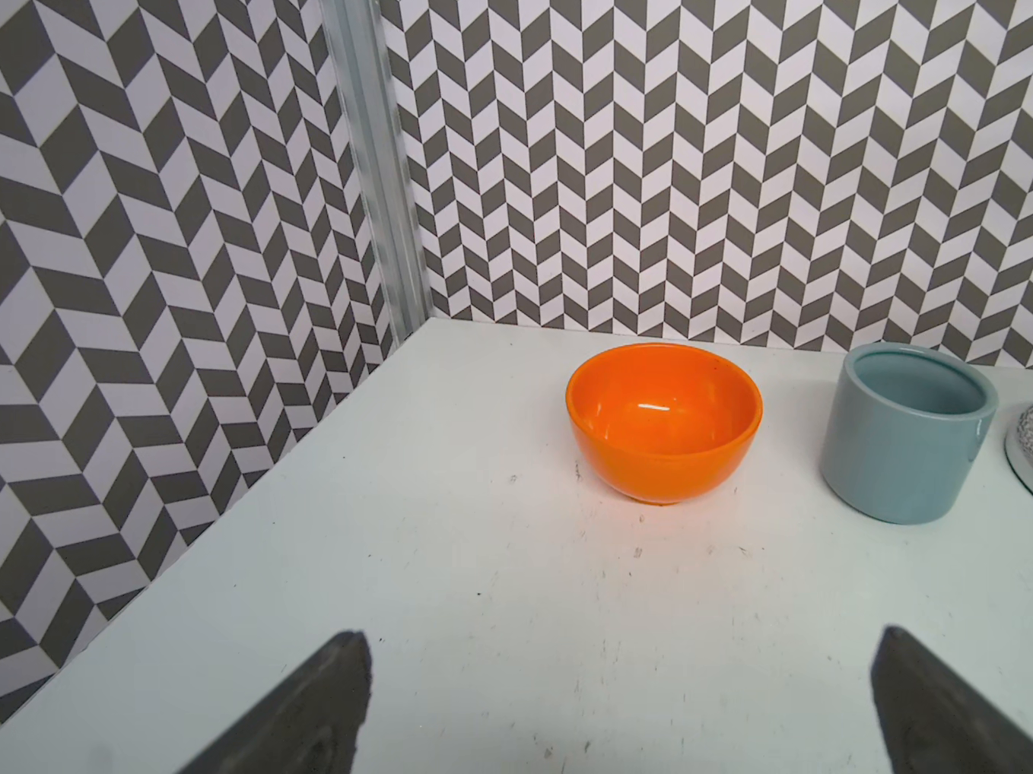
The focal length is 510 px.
- Guess the length of the grey-blue cup seen at (926, 420).
- approximately 0.103 m
- Please compute the straight-line distance between the orange bowl seen at (663, 404) and the grey-blue cup seen at (926, 420).
- approximately 0.168 m
- Could you estimate how far the grey-blue cup seen at (926, 420) is from the camera?
- approximately 0.266 m
- What's the range from the camera to the orange bowl seen at (663, 404)?
- approximately 0.385 m
